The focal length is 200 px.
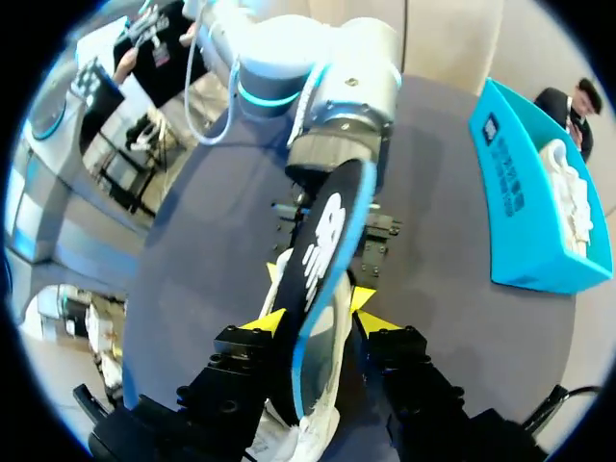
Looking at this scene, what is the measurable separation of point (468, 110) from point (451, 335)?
1.741 ft

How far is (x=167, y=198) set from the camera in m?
0.35

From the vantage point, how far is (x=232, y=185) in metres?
0.33

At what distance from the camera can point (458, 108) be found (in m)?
0.35

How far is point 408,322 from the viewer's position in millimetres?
216

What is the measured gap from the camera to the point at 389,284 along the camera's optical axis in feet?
0.78

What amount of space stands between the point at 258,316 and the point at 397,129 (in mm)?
398

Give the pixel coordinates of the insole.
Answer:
[326,242]

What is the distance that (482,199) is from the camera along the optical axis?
0.848 feet

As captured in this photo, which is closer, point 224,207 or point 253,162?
point 224,207

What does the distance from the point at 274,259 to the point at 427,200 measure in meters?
0.23

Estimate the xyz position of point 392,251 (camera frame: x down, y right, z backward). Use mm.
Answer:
(19, 91, -252)

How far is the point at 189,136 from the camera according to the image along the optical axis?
0.86m

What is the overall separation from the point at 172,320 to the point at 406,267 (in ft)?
1.23

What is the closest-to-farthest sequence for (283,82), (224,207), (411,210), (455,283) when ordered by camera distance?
(283,82), (455,283), (411,210), (224,207)

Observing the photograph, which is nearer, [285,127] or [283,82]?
[283,82]

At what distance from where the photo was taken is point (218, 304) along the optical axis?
0.25 m

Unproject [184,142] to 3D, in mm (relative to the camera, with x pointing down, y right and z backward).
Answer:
(-1044, -1528, -1699)
